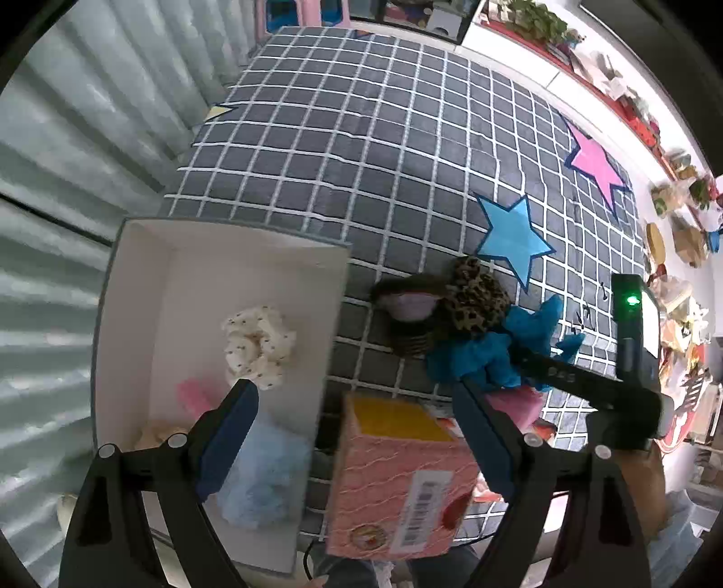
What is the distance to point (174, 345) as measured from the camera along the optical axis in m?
0.25

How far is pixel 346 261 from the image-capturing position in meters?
0.18

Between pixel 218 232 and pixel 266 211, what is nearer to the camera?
pixel 218 232

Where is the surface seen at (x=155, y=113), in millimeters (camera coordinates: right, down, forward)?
(-637, -624, 542)

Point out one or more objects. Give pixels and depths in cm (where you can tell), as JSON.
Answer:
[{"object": "pink star", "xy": [593, 164]}, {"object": "blue scrunchie", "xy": [488, 357], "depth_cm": 21.9}, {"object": "leopard scrunchie", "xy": [475, 298], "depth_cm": 23.8}, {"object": "grey mat", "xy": [384, 158], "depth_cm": 28.9}, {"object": "pink carton", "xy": [398, 474], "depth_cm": 12.0}, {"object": "white box", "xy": [135, 281], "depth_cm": 20.2}]

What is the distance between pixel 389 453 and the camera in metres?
0.12

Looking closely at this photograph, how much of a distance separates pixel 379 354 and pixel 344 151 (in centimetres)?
23.0

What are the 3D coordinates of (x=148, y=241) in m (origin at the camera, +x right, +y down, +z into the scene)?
(-0.201, -0.065, 0.210)

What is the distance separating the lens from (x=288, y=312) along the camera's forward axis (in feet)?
0.86

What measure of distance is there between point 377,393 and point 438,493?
15.3 centimetres

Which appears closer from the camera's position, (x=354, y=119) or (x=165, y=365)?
(x=165, y=365)

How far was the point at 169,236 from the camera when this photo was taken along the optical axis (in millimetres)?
216

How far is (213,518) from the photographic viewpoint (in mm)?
197

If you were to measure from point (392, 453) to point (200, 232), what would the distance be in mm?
213

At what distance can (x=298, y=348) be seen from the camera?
26.3 centimetres

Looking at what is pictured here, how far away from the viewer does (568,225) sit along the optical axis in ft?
1.00

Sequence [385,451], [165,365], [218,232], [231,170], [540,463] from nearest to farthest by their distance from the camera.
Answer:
[540,463]
[385,451]
[218,232]
[165,365]
[231,170]

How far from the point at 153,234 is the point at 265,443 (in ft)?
0.72
